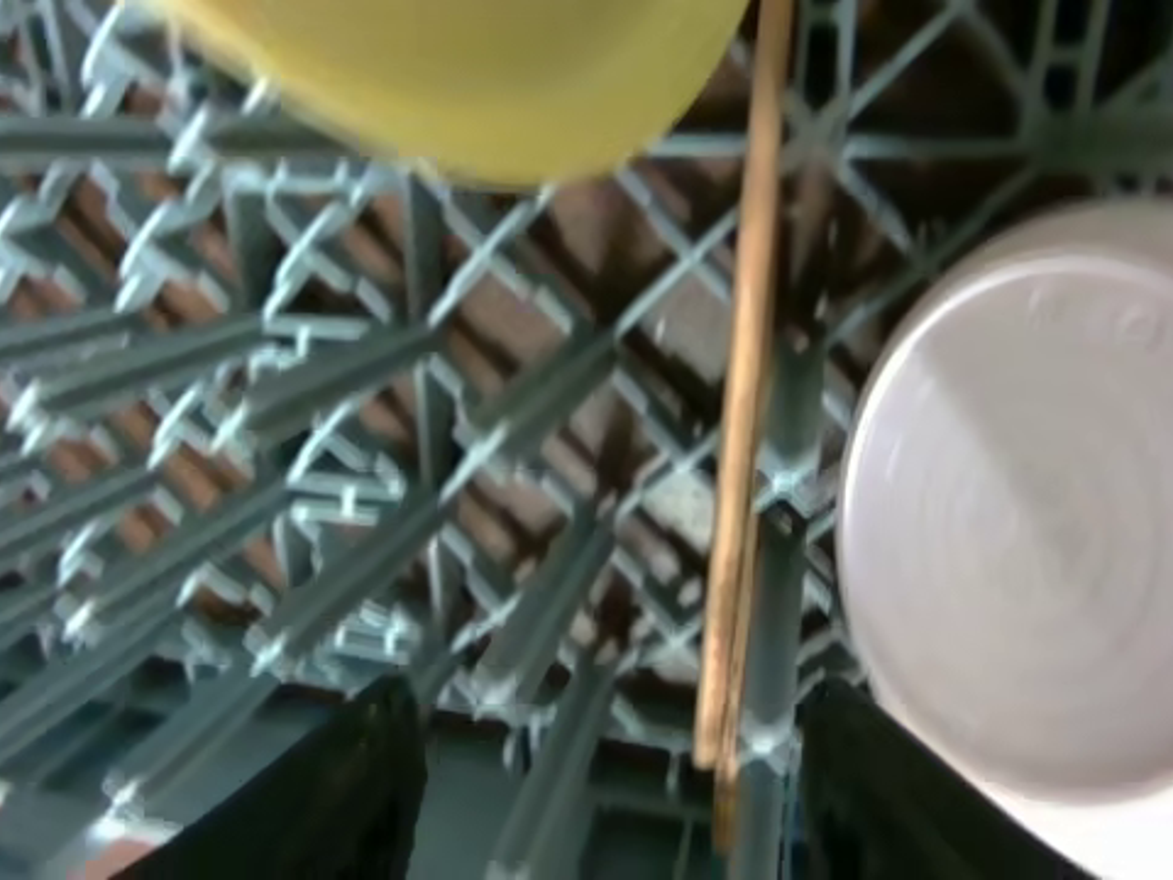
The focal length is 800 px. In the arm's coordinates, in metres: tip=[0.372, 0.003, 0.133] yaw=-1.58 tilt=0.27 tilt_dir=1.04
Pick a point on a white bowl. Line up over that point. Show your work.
White bowl: at (1083, 490)
Going straight down, the gripper lands at: (709, 418)
Gap right in the picture ~ 0.065 m
Gap up in the picture ~ 0.019 m (measured in the arm's xy plane; from this camera angle, the point appears below the landing spot)
Picture right, in the arm's axes = (cos(yaw), sin(yaw)) = (cos(-1.58), sin(-1.58)) = (-0.009, -1.000)
Picture up, in the arm's axes = (-sin(yaw), cos(yaw)) = (1.000, -0.009)
Move = gap right * picture right + gap up * picture up = 0.065 * (-0.009, -1.000) + 0.019 * (1.000, -0.009) = (0.018, -0.065) m
Target = tip + move = (0.372, 0.003) + (0.018, -0.065) = (0.390, -0.062) m
Distance to move = sqrt(0.018**2 + (-0.065)**2) = 0.067 m
Lined up already (within 0.02 m)? 0.067 >= 0.02, so no
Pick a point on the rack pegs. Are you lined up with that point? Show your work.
Rack pegs: at (179, 419)
Going straight down, the gripper lands at: (709, 418)
Gap right in the picture ~ -0.161 m
Gap up in the picture ~ -0.010 m
Picture right, in the arm's axes = (cos(yaw), sin(yaw)) = (cos(-1.58), sin(-1.58)) = (-0.009, -1.000)
Picture up, in the arm's axes = (-sin(yaw), cos(yaw)) = (1.000, -0.009)
Move = gap right * picture right + gap up * picture up = -0.161 * (-0.009, -1.000) + (-0.010) * (1.000, -0.009) = (-0.009, 0.161) m
Target = tip + move = (0.372, 0.003) + (-0.009, 0.161) = (0.363, 0.164) m
Distance to move = sqrt((-0.009)**2 + 0.161**2) = 0.161 m
Lined up (within 0.02 m)? 0.161 >= 0.02, so no
